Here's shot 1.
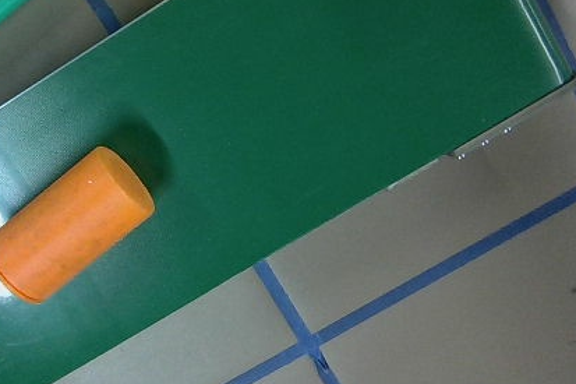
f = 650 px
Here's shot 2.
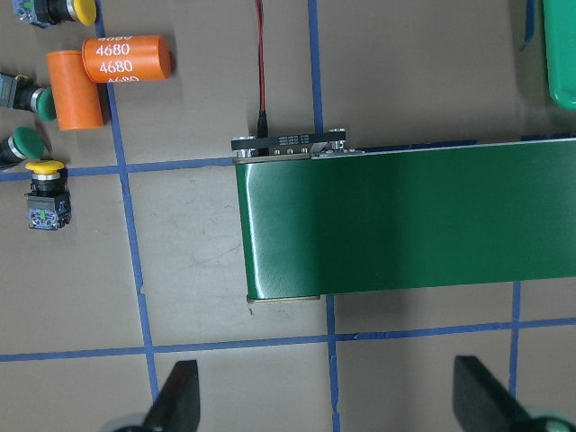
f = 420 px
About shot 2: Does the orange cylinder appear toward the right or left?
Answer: Left.
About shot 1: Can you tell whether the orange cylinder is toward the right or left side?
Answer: Left.
